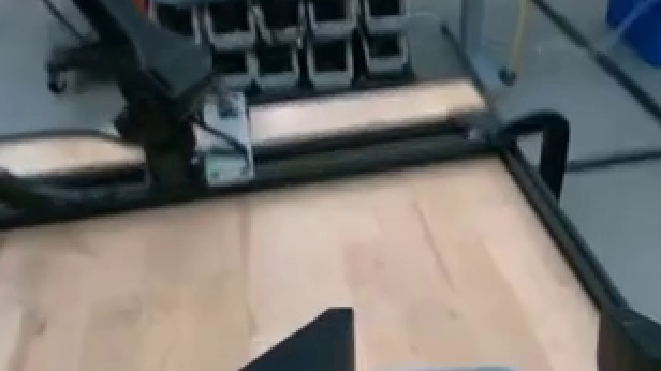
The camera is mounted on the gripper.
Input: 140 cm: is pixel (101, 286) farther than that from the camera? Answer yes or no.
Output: No
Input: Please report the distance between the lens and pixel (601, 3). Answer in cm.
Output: Approximately 327.6 cm
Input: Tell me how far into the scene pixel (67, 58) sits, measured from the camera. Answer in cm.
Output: Approximately 279.5 cm
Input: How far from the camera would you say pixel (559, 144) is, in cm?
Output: Approximately 79.2 cm
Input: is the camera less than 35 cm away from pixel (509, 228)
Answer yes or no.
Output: No
